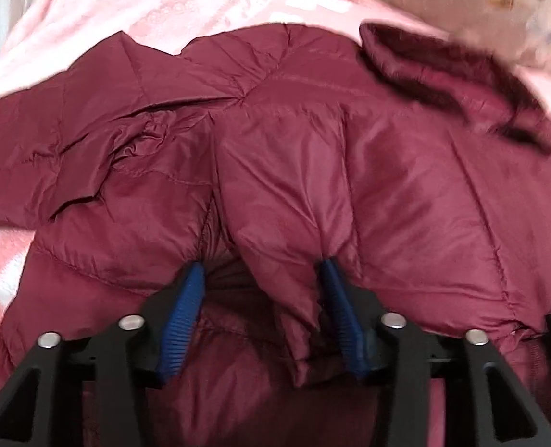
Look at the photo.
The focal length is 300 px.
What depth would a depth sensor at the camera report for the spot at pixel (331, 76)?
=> 21.1 cm.
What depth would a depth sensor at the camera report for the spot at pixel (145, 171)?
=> 14.0 cm.
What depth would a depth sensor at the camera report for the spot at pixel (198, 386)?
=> 8.9 cm.
